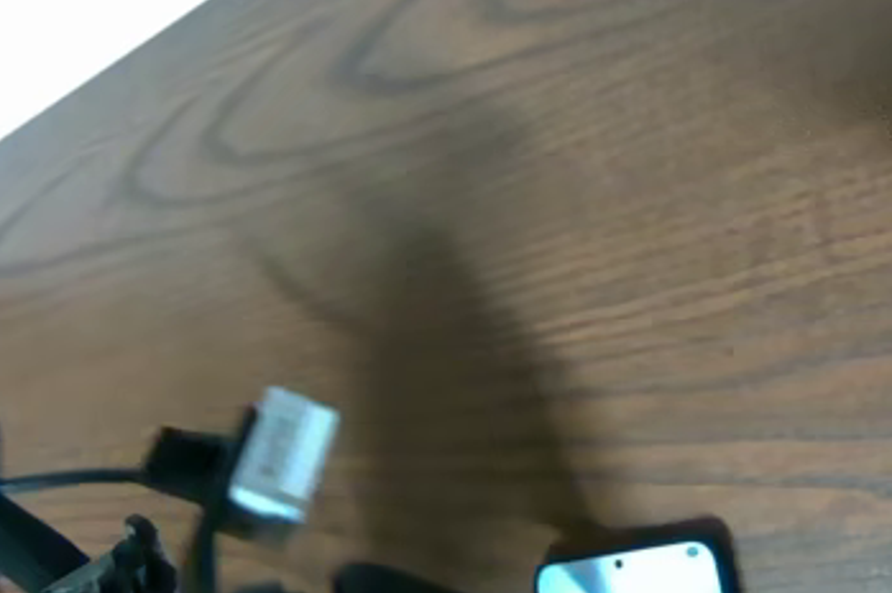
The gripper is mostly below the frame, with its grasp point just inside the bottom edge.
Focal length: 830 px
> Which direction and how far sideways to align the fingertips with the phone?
right: 2.4 centimeters
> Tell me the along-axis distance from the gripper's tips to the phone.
14.1 centimeters
